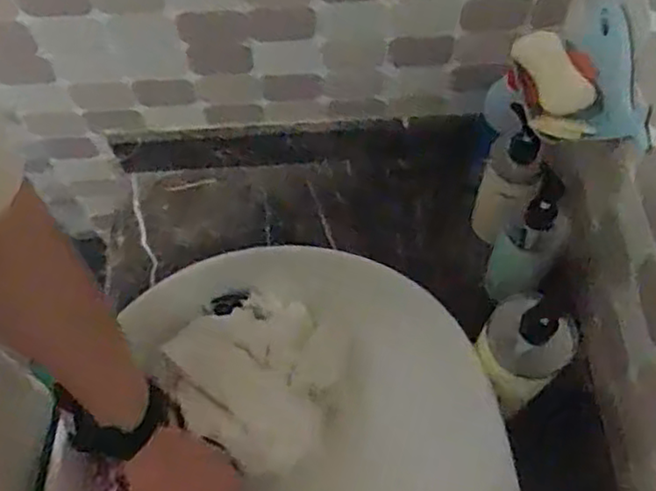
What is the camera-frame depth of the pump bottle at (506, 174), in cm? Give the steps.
Opposite edges: (521, 105), (482, 240)
Real size across the view ~ 15.3 cm
Apparent size = sqrt((521 - 482)**2 + (240 - 105)**2) = 141 px
Focal length ~ 680 px
Depth = focal length * real size / apparent size = 680 * 15.3 / 141 = 73.8 cm
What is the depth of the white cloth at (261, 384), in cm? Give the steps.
Opposite edges: (179, 331), (319, 441)
Real size across the view ~ 17.8 cm
Apparent size = sqrt((319 - 179)**2 + (441 - 331)**2) = 178 px
Depth = focal length * real size / apparent size = 680 * 17.8 / 178 = 68.0 cm
